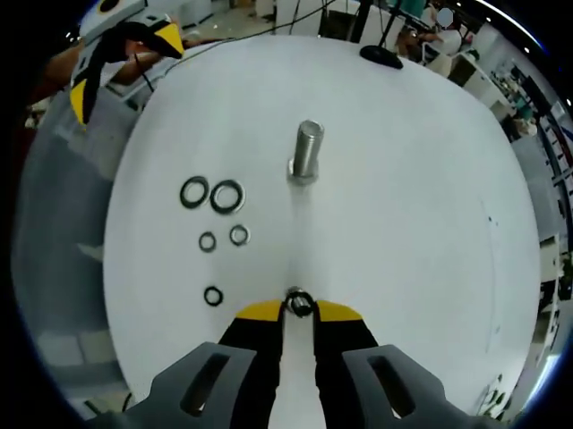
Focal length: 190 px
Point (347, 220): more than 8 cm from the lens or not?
Yes
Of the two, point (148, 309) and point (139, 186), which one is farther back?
Point (139, 186)
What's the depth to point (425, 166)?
20.0 cm
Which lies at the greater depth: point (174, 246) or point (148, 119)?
Point (148, 119)
